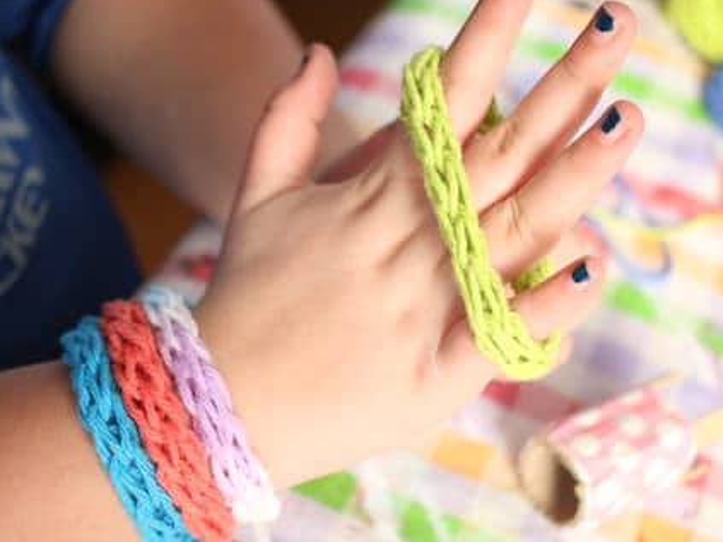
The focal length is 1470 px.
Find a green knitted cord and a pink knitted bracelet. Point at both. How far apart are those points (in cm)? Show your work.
Green knitted cord: at (465, 224), depth ≈ 30.0 cm
Pink knitted bracelet: at (211, 407), depth ≈ 30.6 cm
Difference in the image plane ≈ 6.5 cm
Depth difference = 30.6 − 30.0 = 0.6 cm
Distance = √(difference in the image plane² + depth difference²) = √(6.5² + 0.6²) = 6.5 cm
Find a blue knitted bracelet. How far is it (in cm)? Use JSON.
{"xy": [122, 443], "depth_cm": 30.3}
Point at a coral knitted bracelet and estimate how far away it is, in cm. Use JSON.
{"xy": [164, 423], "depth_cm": 30.1}
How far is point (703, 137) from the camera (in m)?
0.423
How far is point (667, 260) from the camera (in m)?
0.395
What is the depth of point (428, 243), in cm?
31.3
